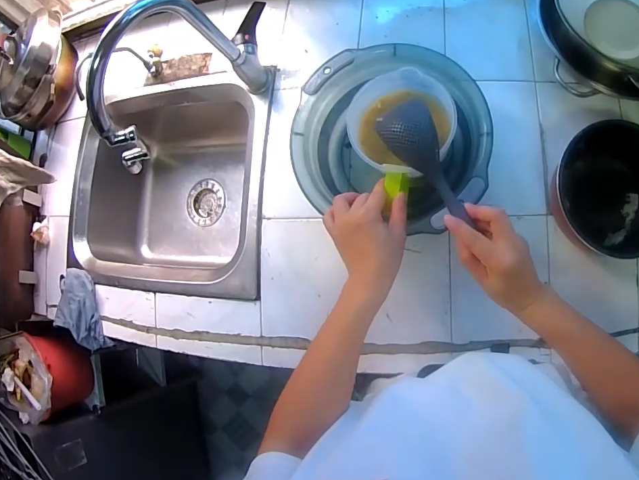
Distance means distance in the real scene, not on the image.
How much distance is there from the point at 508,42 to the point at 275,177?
44.9 centimetres

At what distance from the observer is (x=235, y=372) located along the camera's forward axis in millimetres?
1427

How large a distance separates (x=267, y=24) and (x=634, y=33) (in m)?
0.63

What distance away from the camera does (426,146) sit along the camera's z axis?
46.3cm

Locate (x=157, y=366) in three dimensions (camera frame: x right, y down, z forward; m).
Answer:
(-0.537, 0.396, 1.221)

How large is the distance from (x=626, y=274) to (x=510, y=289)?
0.915 feet

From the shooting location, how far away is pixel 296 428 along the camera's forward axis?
38.4 cm

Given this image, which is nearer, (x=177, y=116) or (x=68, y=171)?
(x=68, y=171)

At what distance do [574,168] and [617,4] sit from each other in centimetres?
25.9

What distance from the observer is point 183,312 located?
0.70 metres

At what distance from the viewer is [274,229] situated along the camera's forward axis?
26.10 inches

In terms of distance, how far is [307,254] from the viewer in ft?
2.12

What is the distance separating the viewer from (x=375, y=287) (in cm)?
44.1

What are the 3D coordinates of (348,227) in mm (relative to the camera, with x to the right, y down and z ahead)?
(32, -13, 466)

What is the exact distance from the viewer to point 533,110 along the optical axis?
22.13 inches

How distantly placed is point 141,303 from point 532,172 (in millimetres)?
716

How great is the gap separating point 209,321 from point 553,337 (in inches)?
20.80

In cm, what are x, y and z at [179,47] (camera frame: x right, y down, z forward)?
(-32.0, -38.0, 77.9)

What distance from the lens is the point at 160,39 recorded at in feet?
2.60
